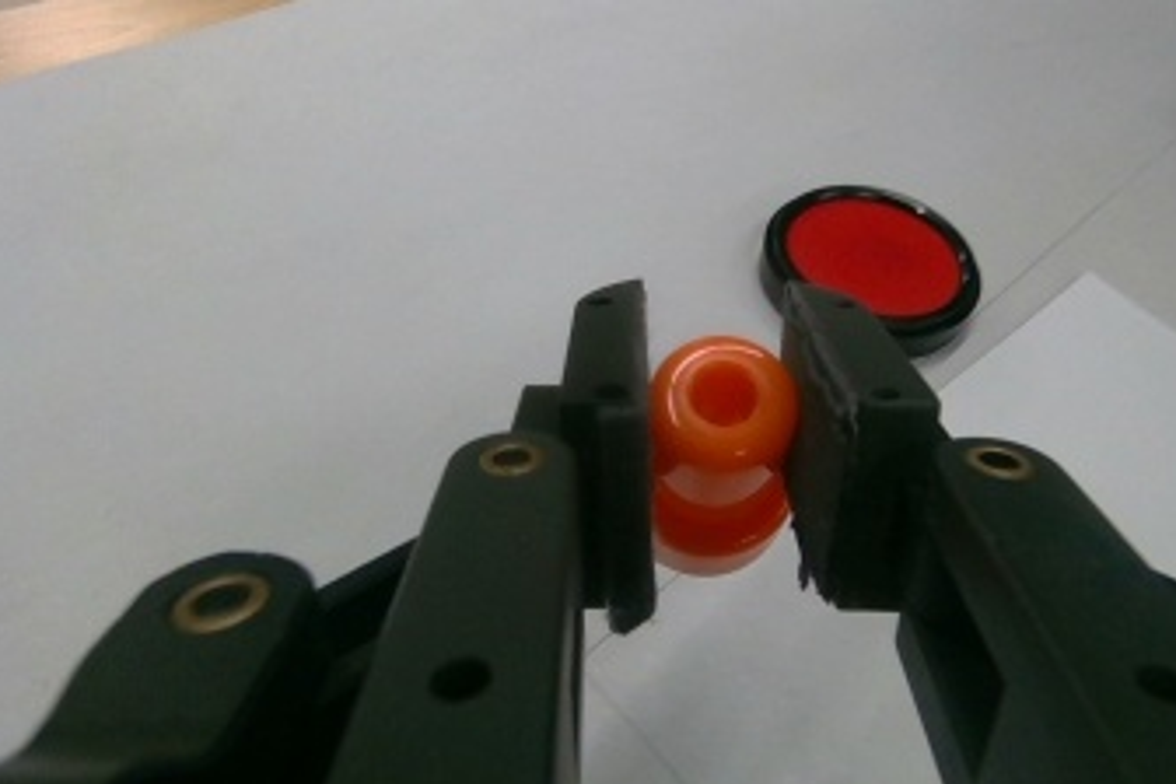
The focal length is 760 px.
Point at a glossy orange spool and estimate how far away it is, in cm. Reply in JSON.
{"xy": [719, 383], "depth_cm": 10.4}
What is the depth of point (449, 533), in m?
0.07
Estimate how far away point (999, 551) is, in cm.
6.5
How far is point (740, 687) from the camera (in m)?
0.16
